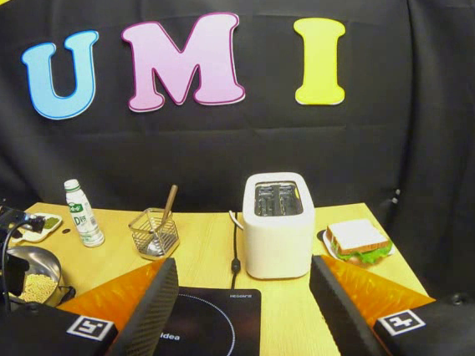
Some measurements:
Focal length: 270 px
For a person standing where the camera is and facing the same way, which hand, right or left, is nearer to the white bottle at x=81, y=210?
Left
If the white bottle at x=81, y=210 is pushed straight away from the sandwich, which way does the white bottle at x=81, y=210 slide in the image, left or right?
Left
If the sandwich were shoved sideways into the toaster, which side of the sandwich would take the hit, left or right, as the camera sees it?
Left
